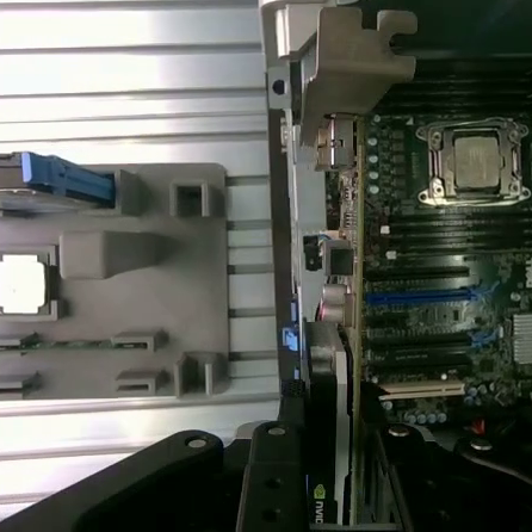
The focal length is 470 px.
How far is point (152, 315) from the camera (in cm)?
42.2
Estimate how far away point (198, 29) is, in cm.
42.0
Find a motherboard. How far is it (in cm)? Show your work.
Position in the image: (477, 209)
Endpoints: (473, 79), (502, 408)
Size in the image = √((502 - 473)² + (408 - 79)²) = 330 px
Physical size ≈ 29.4 cm
Distance from the camera = focal length × physical size / size in the image = 470 × 29.4 / 330 = 41.9 cm
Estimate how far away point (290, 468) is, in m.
0.089
